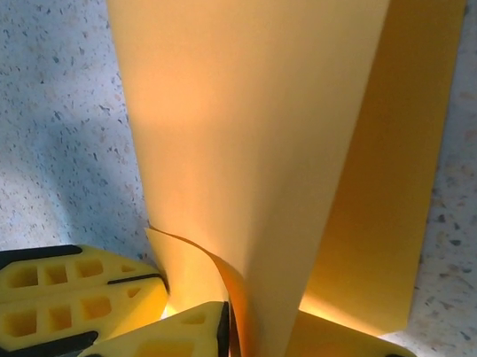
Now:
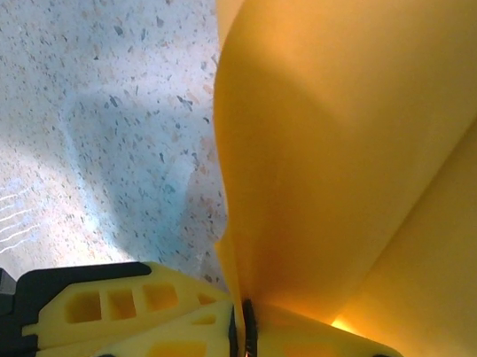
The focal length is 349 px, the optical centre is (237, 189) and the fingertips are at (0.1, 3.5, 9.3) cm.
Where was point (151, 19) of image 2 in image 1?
[76, 49]
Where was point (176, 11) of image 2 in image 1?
[91, 42]
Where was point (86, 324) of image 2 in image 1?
[25, 288]
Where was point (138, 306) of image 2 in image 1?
[70, 275]
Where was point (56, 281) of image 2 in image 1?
[0, 260]
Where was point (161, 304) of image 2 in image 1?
[89, 273]
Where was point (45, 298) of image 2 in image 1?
out of view
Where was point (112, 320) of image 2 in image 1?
[47, 285]
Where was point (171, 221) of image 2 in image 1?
[108, 211]
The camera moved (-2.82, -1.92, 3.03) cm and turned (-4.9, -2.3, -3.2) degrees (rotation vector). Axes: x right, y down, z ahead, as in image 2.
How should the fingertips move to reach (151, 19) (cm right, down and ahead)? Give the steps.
In image 1: (76, 49)
Lens distortion: small
Without the rotation = (76, 49) rotated by (4.9, 2.3, 3.2) degrees = (96, 7)
Shift in x = 96 - 151 = -55 px
Pixels from centre = 96 - 237 = -141 px
Depth = (focal length * move right - pixels from centre * move ahead) / shift = (349 * (-2.82) - (-141) * 3.03) / (-55) = (-984.18 - (-427.23)) / (-55) = -556.95 / (-55) = 10.1 cm
Right of the camera = (x - centre x) * depth / focal length = (151 - 237) * 10.1 / 349 = -2.5 cm
Down from the camera = (y - centre y) * depth / focal length = (19 - 189) * 10.1 / 349 = -4.9 cm
From the fingertips = (right, down, depth) - fingertips = (-2.5, -4.9, 10.1) - (0.1, 3.5, 9.3) = (-2.6, -8.4, 0.8) cm
Between the fingers? no
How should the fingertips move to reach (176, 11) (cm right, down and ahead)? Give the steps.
In image 1: (91, 42)
Lens distortion: small
Without the rotation = (91, 42) rotated by (4.9, 2.3, 3.2) degrees = (111, 0)
Shift in x = 111 - 176 = -65 px
Pixels from centre = 111 - 237 = -126 px
Depth = (focal length * move right - pixels from centre * move ahead) / shift = (349 * (-2.82) - (-126) * 3.03) / (-65) = (-984.18 - (-381.78)) / (-65) = -602.4 / (-65) = 9.3 cm
Right of the camera = (x - centre x) * depth / focal length = (176 - 237) * 9.3 / 349 = -1.6 cm
Down from the camera = (y - centre y) * depth / focal length = (11 - 189) * 9.3 / 349 = -4.7 cm
From the fingertips = (right, down, depth) - fingertips = (-1.6, -4.7, 9.3) - (0.1, 3.5, 9.3) = (-1.7, -8.2, 0.0) cm
Between the fingers? no
